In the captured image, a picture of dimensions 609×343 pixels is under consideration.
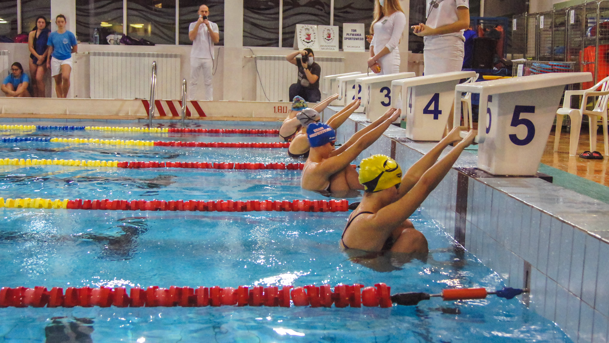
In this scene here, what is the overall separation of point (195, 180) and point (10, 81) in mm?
8728

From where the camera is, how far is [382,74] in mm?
6613

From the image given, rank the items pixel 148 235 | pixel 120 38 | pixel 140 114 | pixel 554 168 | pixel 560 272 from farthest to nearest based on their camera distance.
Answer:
pixel 120 38
pixel 140 114
pixel 554 168
pixel 148 235
pixel 560 272

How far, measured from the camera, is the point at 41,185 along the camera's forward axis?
4.93 m

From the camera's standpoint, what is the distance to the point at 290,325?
2.33 metres

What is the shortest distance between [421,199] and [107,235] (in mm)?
2013

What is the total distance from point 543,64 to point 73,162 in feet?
23.2

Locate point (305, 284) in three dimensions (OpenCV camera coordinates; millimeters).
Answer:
(7, 562, 2783)

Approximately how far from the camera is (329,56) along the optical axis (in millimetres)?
13117

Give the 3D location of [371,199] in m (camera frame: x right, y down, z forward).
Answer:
(0.35, 0.15, 2.91)

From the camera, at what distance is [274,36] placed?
13.7 meters

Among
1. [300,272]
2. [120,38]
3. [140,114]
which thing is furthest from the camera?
[120,38]

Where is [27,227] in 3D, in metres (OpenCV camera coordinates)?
(-1.83, 0.37, 3.69)

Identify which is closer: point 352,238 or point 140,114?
point 352,238

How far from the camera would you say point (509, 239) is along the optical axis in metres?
2.61

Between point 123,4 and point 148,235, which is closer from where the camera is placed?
point 148,235

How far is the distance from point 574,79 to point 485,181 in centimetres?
70

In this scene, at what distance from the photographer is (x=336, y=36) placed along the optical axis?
13.2 meters

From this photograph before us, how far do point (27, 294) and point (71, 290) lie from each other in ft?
0.62

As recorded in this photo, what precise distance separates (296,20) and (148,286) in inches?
467

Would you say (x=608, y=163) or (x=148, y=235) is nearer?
(x=148, y=235)

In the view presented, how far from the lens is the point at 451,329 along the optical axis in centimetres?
228

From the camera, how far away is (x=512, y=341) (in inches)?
85.7
